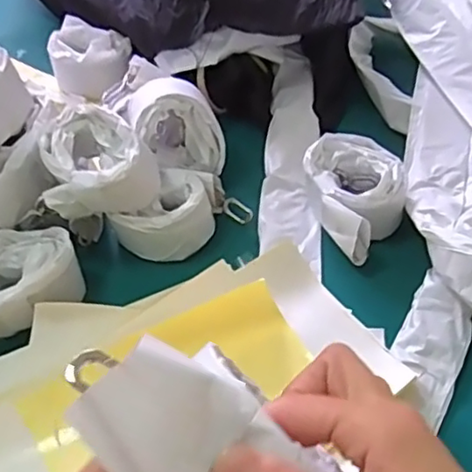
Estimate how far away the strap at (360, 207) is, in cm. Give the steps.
Edges: (356, 135), (356, 266)
True size ≈ 11.4 cm
Size in the image = 266 − 135 = 131 px
Focal length ≈ 610 px
Depth = focal length × true size / size in the image = 610 × 11.4 / 131 = 53.1 cm
